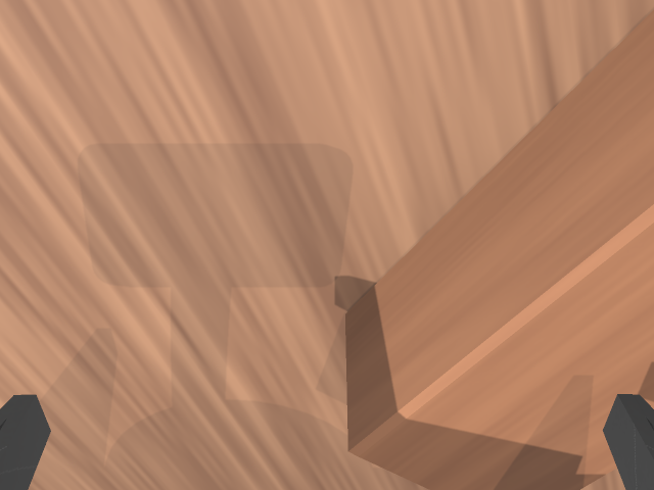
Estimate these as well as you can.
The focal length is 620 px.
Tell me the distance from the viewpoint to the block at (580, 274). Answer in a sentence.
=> I'd estimate 10.1cm.
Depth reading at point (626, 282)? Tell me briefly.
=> Looks like 10.1cm.
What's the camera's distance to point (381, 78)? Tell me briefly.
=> About 12.9cm.
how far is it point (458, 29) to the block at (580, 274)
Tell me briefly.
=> About 5.5cm, straight-line.
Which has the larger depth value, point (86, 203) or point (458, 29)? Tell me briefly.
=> Point (86, 203), I'd say.
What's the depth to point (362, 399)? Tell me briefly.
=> About 13.7cm from the camera.
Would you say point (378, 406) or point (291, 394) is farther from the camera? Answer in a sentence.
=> Point (291, 394) is further.
